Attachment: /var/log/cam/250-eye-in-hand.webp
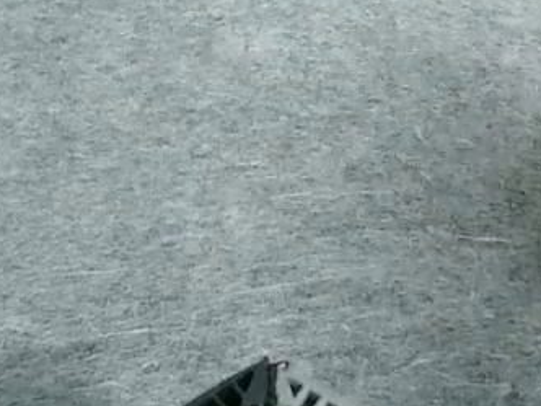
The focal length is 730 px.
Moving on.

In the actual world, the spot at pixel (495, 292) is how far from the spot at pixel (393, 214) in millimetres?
47 mm
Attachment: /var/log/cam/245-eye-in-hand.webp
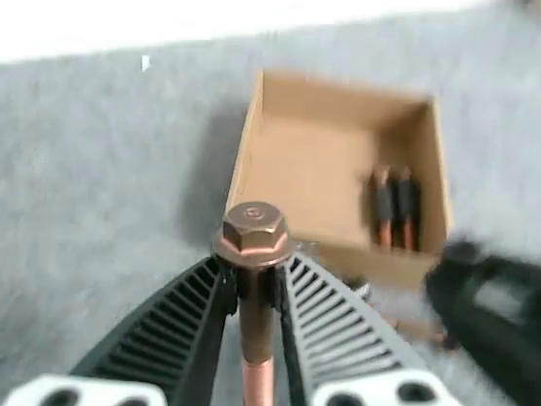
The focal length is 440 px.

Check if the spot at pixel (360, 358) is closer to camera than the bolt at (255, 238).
yes
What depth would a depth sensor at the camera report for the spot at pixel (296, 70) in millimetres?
463 mm
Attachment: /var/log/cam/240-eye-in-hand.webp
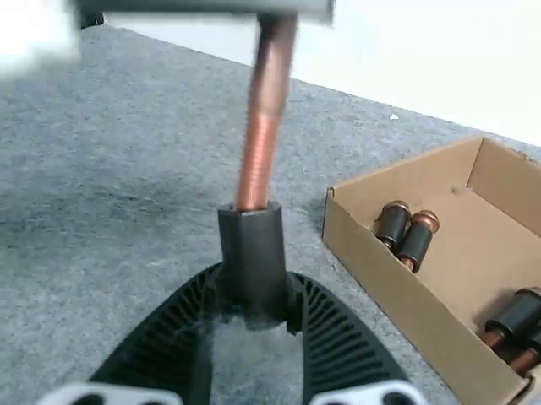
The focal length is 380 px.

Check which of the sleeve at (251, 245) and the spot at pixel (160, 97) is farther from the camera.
the spot at pixel (160, 97)
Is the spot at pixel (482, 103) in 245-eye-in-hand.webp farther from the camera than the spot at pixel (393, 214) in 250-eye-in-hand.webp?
yes
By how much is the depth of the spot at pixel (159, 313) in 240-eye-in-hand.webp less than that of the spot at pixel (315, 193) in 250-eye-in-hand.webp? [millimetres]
177 mm
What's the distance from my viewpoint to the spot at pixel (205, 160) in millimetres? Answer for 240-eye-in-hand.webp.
364 mm
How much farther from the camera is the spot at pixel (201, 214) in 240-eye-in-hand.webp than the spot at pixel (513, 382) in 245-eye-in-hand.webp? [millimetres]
158 mm
